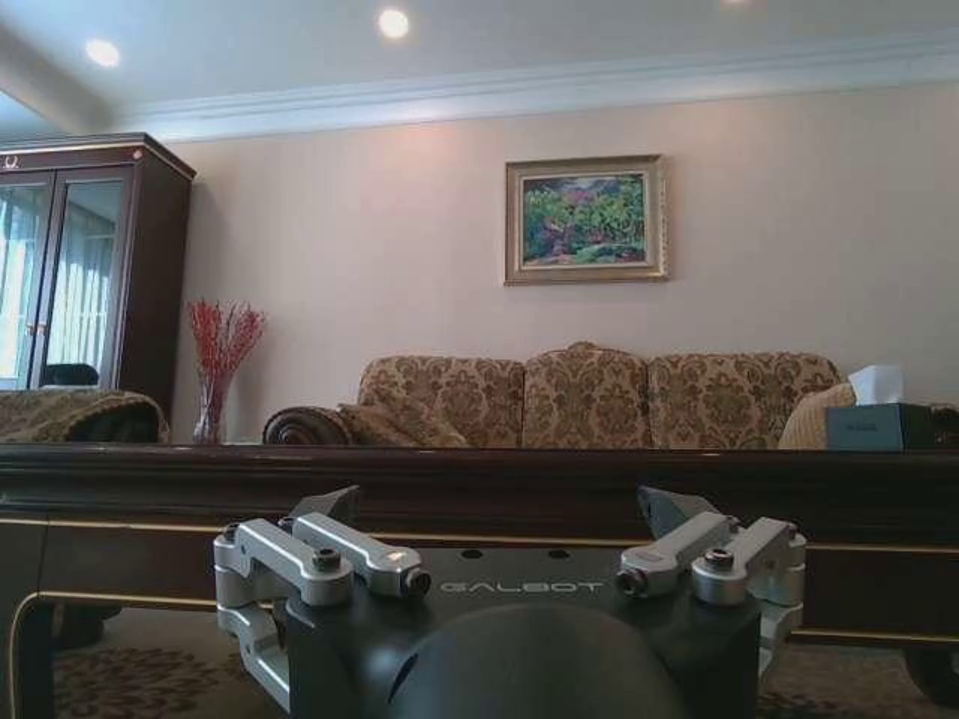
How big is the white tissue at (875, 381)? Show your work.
Actual size ≈ 6.8 cm
Opposite edges: (875, 365), (877, 403)
Size in the image = √((877 - 875)² + (403 - 365)²) = 38 px
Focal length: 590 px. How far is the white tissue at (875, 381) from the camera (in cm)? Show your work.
Depth = focal length · actual size / size in the image = 590 · 6.8 / 38 = 105.6 cm
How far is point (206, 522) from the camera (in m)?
0.743
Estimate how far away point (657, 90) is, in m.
2.957
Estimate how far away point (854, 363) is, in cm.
257.7
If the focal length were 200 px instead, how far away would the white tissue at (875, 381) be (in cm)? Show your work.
Depth = focal length · actual size / size in the image = 200 · 6.8 / 38 = 35.8 cm
